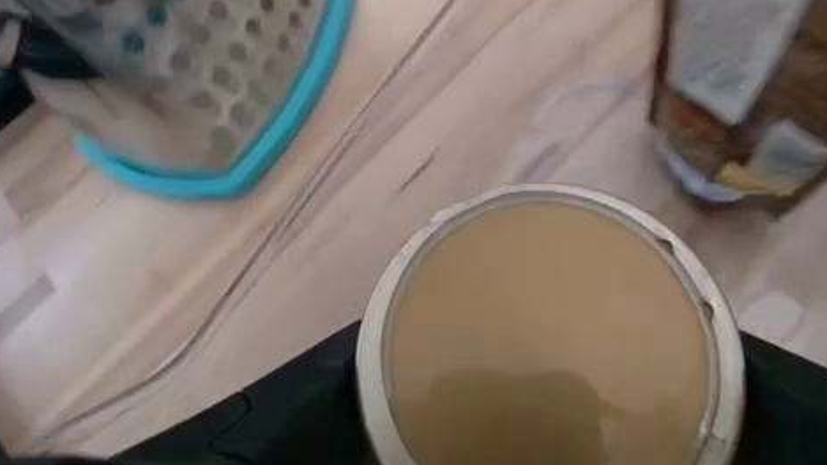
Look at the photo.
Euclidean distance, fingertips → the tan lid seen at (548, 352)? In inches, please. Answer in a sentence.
It's 0.9 inches.

